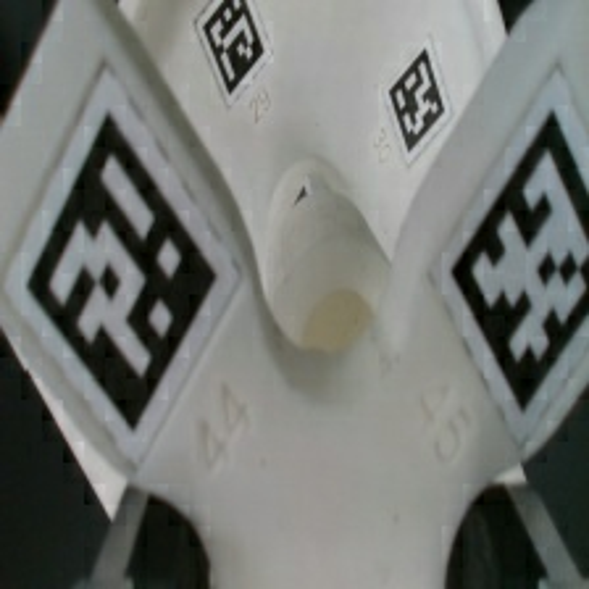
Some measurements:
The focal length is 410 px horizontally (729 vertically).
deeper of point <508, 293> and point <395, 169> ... point <395, 169>
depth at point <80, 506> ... 0.226 m
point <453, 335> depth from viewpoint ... 0.067 m
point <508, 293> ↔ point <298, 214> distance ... 0.094 m
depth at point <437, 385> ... 0.069 m
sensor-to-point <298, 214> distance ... 0.152 m
